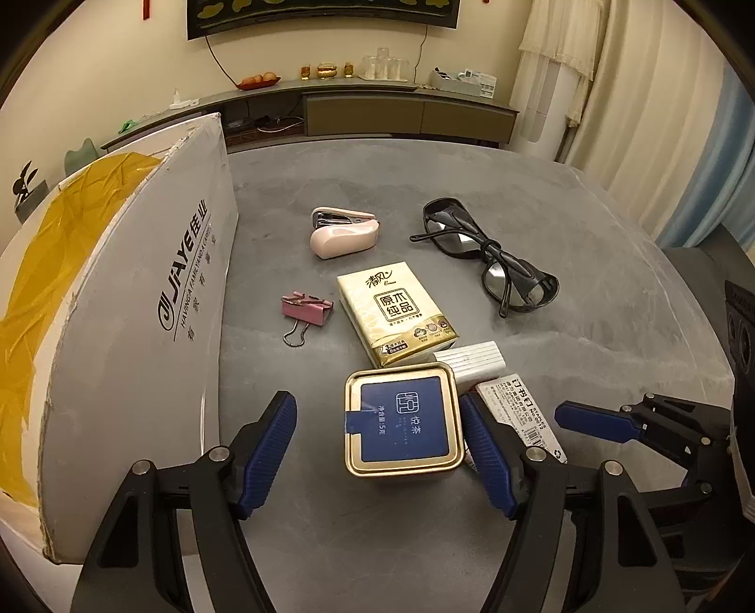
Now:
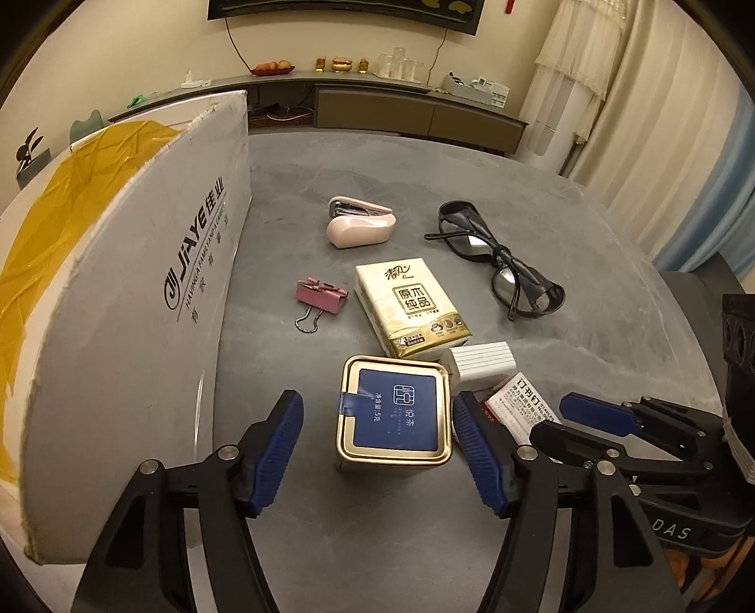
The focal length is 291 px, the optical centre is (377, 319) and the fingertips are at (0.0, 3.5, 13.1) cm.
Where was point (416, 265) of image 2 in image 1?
[399, 270]
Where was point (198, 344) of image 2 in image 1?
[197, 361]
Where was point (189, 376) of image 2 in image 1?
[191, 392]
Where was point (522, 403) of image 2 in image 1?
[517, 406]
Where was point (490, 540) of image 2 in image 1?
[488, 545]
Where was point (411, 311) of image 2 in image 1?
[393, 318]
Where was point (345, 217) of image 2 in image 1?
[327, 227]
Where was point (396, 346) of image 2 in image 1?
[378, 354]
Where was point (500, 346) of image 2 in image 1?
[489, 346]
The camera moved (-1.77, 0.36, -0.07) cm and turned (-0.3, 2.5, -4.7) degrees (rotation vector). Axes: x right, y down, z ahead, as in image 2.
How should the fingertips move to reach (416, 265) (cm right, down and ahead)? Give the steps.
Same point in image 1: (399, 270)
Lens distortion: small
Corrected for the turn = (399, 270) rotated by (0.3, -2.5, 4.7) degrees = (390, 270)
Shift in x = 390 − 416 = -26 px
Pixels from centre = 390 − 377 = 13 px
Depth = (focal length × move right − pixels from centre × move ahead) ÷ shift = (291 × (-1.77) − 13 × (-0.07)) ÷ (-26) = (-515.07 − (-0.91)) ÷ (-26) = -514.16 ÷ (-26) = 19.8 cm
Right of the camera = (x − centre x) × depth ÷ focal length = (416 − 377) × 19.8 ÷ 291 = 2.7 cm
Down from the camera = (y − centre y) × depth ÷ focal length = (265 − 319) × 19.8 ÷ 291 = -3.7 cm
Offset = (right, down, depth) − fingertips = (2.7, -3.7, 19.8) − (0.0, 3.5, 13.1) = (2.7, -7.2, 6.7) cm
Between the fingers? no
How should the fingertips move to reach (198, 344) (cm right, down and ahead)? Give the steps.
Same point in image 1: (197, 361)
Lens distortion: too large to triangulate
Depth ≈ 13.3 cm
Right of the camera ≈ -9.5 cm
Down from the camera ≈ 1.3 cm
Offset = (right, down, depth) − fingertips = (-9.5, 1.3, 13.3) − (0.0, 3.5, 13.1) = (-9.5, -2.2, 0.2) cm
Between the fingers? no
